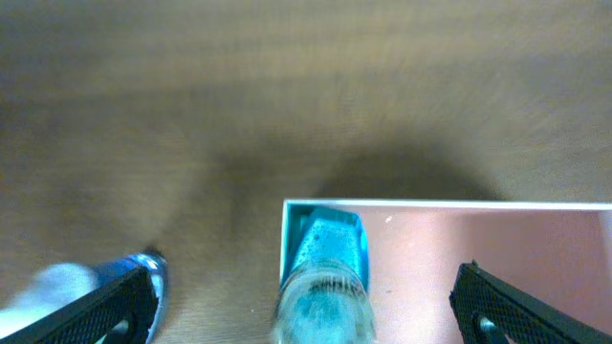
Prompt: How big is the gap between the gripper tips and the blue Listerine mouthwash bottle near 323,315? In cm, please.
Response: 1.1 cm

